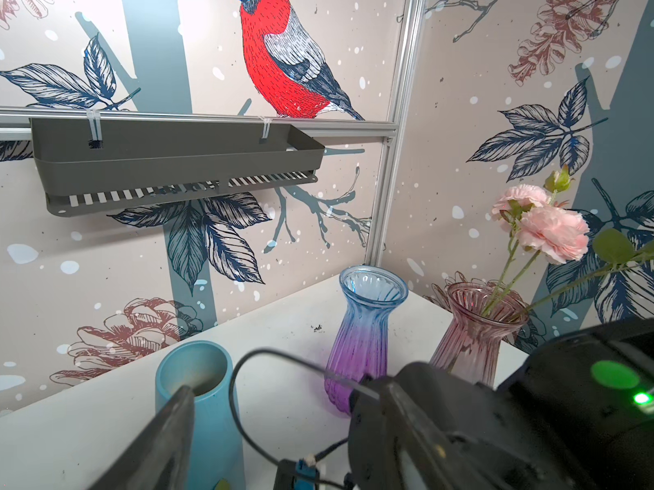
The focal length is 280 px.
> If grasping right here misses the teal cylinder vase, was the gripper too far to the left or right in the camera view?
right
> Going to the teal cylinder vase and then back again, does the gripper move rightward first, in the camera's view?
no
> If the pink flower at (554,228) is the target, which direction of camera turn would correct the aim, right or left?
right
